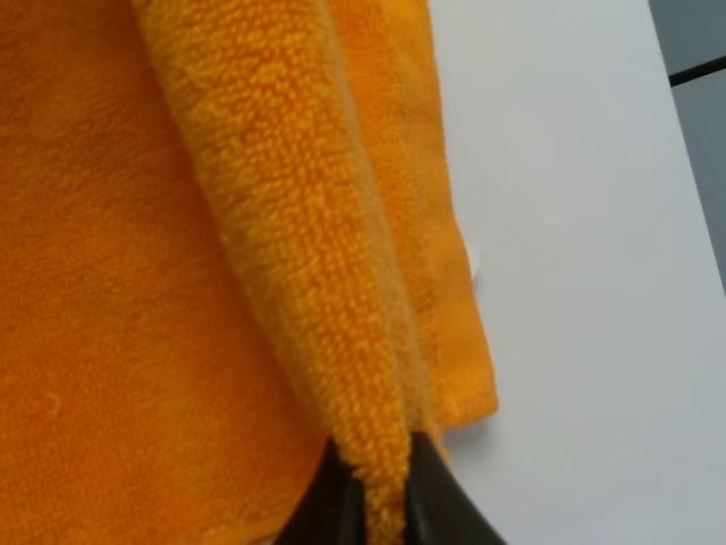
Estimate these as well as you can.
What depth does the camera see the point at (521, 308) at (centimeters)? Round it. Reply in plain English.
The point at (521, 308) sits 23 cm from the camera.

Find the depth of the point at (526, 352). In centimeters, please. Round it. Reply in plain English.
The depth of the point at (526, 352) is 23 cm.

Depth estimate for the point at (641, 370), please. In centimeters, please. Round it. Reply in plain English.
The estimated depth of the point at (641, 370) from the camera is 25 cm.

